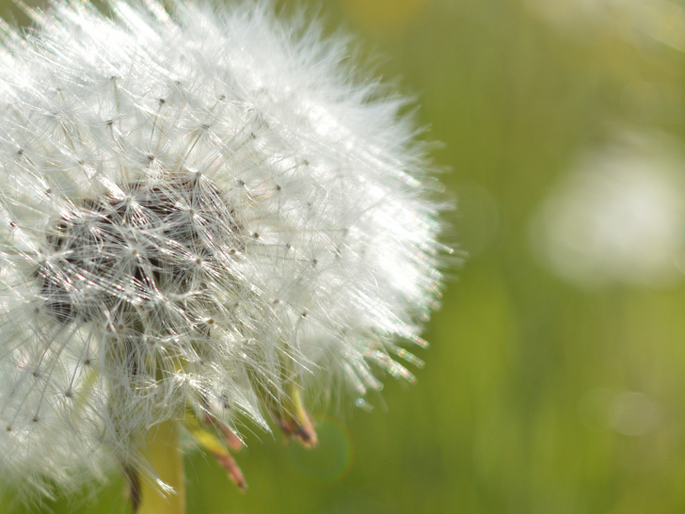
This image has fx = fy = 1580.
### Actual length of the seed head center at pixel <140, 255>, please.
1.6 centimeters

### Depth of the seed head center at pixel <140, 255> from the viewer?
11.9 centimeters

